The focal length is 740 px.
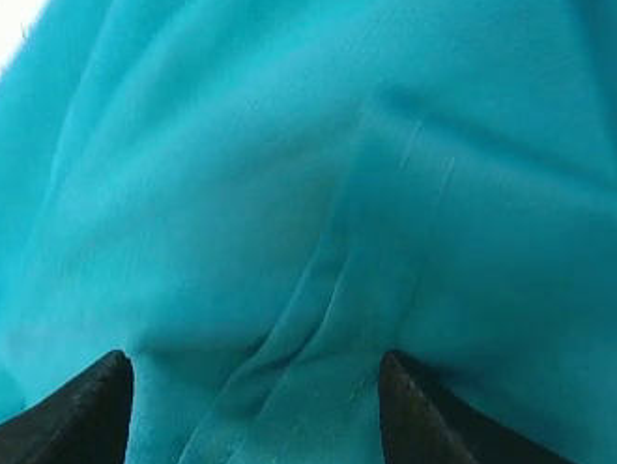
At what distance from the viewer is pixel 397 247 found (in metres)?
0.140

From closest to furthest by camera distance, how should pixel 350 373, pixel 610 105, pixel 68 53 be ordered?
pixel 610 105, pixel 350 373, pixel 68 53

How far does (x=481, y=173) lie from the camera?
0.131 meters

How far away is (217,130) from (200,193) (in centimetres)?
1.4

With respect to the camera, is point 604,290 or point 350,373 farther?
point 350,373

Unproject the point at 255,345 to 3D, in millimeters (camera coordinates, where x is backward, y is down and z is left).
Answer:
(-154, 24, 11)

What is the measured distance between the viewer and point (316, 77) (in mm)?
143

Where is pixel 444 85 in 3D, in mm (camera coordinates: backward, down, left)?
(-134, -26, -24)

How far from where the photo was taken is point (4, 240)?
186 millimetres

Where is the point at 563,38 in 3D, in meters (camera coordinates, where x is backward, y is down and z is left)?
(-0.126, -0.032, -0.042)

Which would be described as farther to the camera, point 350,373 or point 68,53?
point 68,53

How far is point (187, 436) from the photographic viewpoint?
161mm

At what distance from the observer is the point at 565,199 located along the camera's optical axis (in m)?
0.127

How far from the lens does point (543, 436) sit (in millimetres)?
135

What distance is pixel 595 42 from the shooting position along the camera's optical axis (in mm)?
125

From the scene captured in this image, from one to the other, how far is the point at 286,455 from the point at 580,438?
5.9cm

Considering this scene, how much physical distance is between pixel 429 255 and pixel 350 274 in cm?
1.6

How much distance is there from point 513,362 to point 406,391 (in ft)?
0.085

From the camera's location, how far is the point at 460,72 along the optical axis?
0.133 metres

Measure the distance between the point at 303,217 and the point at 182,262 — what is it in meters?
0.029

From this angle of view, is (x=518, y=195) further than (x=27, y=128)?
No

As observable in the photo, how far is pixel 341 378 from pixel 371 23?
6.9 centimetres

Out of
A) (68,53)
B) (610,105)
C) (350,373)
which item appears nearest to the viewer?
(610,105)
